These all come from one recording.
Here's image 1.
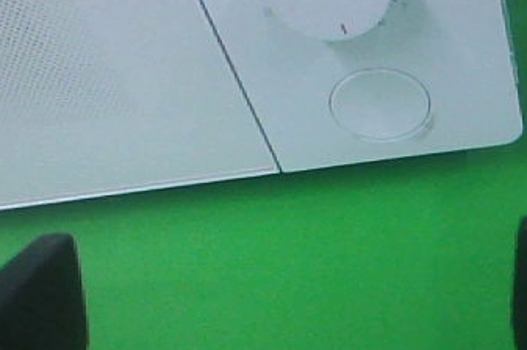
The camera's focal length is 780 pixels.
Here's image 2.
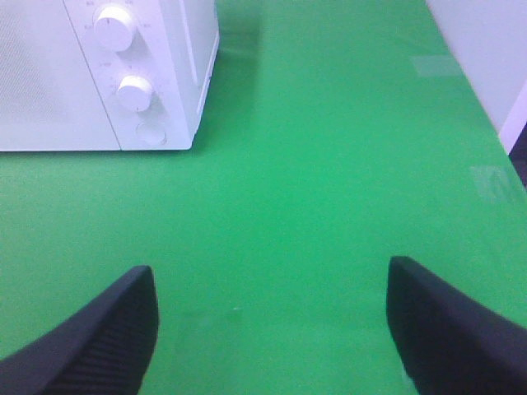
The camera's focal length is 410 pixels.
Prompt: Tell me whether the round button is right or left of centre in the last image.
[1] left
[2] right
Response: 1

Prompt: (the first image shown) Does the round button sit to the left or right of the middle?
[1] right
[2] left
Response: 1

